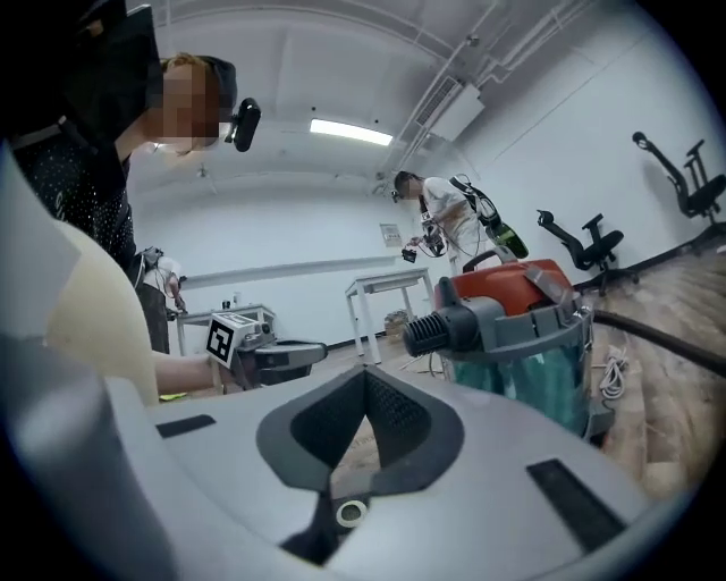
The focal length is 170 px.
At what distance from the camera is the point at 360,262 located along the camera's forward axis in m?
3.360

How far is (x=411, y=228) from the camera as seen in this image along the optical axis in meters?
3.999

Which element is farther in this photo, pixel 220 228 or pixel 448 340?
pixel 220 228

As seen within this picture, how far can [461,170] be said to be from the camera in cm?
254.5

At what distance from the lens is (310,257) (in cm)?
295.6

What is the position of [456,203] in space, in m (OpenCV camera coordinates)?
(0.611, -0.554, 0.996)

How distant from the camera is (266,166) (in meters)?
2.598

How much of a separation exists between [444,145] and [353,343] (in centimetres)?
418.1

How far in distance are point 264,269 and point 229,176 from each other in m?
1.862

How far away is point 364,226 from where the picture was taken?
352.6 cm

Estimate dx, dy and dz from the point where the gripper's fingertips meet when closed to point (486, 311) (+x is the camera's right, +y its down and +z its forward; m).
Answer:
(0.178, -0.018, 0.105)

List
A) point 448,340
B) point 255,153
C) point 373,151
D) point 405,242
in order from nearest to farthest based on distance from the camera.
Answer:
point 448,340, point 255,153, point 373,151, point 405,242

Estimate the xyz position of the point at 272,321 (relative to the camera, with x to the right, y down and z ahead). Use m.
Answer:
(-1.456, 0.551, 2.504)

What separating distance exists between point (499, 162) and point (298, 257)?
12.021ft

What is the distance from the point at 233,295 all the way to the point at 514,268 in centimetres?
323.5

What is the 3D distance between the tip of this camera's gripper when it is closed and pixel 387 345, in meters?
2.230

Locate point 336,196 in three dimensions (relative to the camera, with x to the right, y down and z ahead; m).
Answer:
(-0.612, -1.951, 3.438)

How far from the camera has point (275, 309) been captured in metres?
2.619

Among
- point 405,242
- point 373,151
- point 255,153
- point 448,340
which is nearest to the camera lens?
point 448,340

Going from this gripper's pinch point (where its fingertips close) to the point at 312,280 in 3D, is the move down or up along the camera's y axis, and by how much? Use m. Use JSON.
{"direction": "up", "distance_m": 0.161}

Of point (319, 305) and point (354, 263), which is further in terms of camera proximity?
point (354, 263)

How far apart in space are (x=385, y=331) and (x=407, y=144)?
368.2 cm

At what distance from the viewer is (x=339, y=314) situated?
2.989 metres

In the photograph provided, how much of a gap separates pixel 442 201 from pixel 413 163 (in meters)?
3.130

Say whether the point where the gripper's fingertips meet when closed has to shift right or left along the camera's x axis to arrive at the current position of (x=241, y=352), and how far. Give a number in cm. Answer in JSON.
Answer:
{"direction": "left", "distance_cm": 16.5}

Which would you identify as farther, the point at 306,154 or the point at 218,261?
the point at 306,154

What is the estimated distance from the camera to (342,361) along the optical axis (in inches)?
72.63
